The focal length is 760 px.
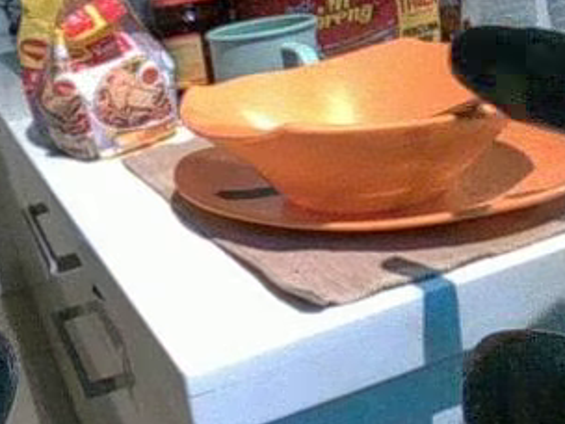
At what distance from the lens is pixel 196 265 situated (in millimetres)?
375

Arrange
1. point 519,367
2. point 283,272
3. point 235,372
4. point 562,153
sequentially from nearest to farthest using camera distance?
point 519,367, point 235,372, point 283,272, point 562,153

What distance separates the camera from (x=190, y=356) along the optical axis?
292 mm

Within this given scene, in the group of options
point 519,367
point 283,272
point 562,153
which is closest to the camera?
point 519,367

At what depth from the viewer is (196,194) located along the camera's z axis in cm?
44.2

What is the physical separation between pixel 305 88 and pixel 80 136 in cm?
20.3

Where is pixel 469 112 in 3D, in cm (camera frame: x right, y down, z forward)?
(7.6, -4.0, 32.9)

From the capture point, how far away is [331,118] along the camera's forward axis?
465mm

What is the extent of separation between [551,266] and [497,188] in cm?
6.0

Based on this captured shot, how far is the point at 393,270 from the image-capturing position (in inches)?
13.11

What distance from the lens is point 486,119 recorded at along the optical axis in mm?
332

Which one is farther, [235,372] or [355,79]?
[355,79]

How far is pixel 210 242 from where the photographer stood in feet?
1.309

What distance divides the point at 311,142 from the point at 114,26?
1.045 ft

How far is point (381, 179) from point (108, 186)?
0.237 m

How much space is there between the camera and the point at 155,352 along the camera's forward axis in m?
0.320

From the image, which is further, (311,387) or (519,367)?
(311,387)

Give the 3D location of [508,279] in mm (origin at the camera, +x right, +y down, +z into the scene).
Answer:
(93, 29, 329)

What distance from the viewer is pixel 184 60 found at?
0.665 m

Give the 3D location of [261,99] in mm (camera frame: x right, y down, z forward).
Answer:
(-14, -66, 457)

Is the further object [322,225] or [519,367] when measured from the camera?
[322,225]

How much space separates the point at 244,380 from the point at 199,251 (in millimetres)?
113

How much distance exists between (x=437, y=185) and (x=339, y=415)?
0.119m
